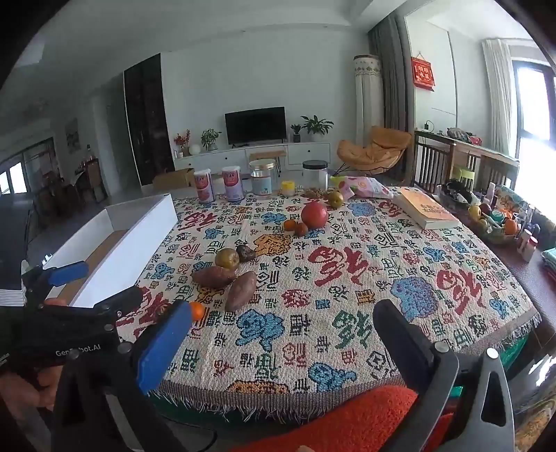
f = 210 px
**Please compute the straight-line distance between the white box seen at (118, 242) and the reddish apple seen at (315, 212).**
458 mm

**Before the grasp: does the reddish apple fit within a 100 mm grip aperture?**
Yes

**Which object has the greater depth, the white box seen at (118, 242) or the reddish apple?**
The reddish apple

